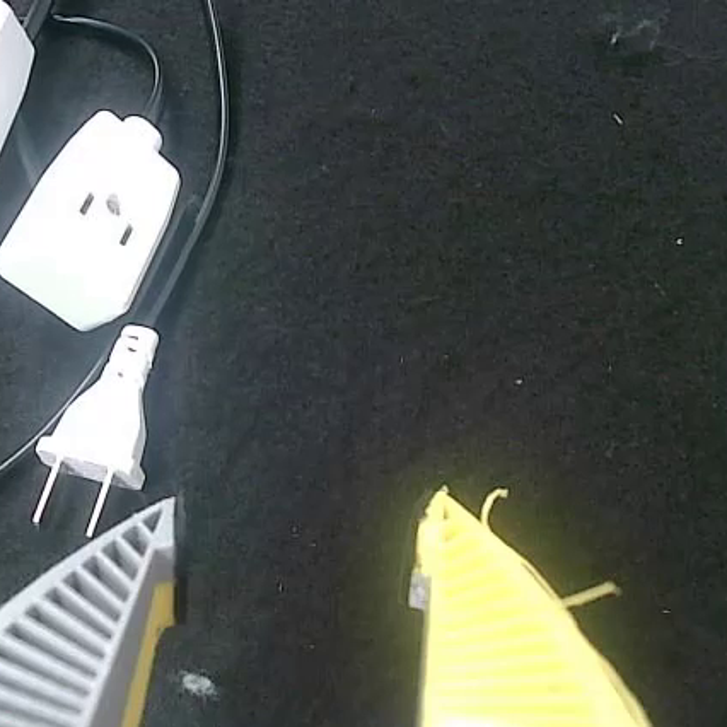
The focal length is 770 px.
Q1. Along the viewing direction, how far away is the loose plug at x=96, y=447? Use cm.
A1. About 17.3 centimeters

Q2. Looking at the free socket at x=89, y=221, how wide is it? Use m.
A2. About 0.032 meters

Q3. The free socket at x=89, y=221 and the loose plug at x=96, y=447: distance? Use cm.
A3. About 5.4 centimeters

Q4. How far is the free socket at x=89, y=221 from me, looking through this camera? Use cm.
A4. About 18.4 centimeters

